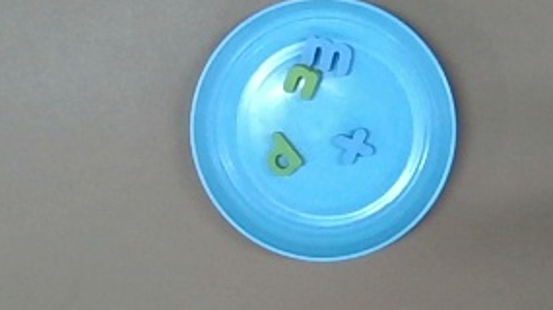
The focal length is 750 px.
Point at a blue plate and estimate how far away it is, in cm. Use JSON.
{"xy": [325, 117], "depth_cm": 58.3}
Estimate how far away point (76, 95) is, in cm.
60.0
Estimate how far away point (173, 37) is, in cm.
58.8
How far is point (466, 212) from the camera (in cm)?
58.9
